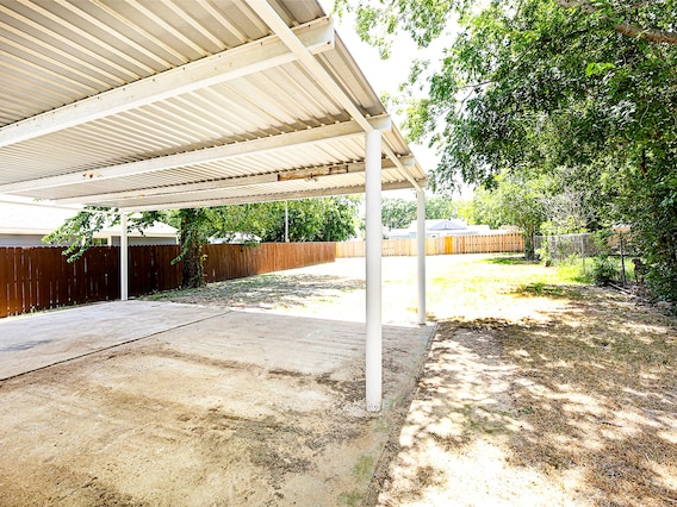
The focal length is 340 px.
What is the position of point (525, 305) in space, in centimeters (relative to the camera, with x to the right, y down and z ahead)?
(401, 112, 732)

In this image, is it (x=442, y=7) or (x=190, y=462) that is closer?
(x=190, y=462)

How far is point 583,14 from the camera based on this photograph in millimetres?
4390

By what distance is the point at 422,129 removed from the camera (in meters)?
7.45

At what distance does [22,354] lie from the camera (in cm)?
437

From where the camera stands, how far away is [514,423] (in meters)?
2.61

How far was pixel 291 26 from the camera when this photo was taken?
1.97 m

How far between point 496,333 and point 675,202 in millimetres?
3637

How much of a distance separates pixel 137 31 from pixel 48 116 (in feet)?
6.38

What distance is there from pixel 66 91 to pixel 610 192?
1132cm

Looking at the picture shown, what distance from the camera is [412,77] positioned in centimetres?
740

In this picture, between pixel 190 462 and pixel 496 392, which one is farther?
pixel 496 392

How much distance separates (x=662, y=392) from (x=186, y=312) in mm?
7370

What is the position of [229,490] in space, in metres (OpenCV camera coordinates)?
(-0.62, 1.34, 1.88)

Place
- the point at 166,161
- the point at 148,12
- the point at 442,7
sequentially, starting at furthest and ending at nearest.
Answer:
the point at 442,7 → the point at 166,161 → the point at 148,12

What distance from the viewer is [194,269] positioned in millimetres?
11159

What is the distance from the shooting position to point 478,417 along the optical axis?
2.71m

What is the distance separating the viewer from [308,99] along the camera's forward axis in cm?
299

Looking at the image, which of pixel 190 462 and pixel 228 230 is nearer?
pixel 190 462

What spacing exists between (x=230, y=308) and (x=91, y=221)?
16.9ft

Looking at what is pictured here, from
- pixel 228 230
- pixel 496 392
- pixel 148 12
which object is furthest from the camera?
pixel 228 230

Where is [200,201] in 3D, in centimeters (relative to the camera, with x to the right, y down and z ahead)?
(-354, -133, 854)

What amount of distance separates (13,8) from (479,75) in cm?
613
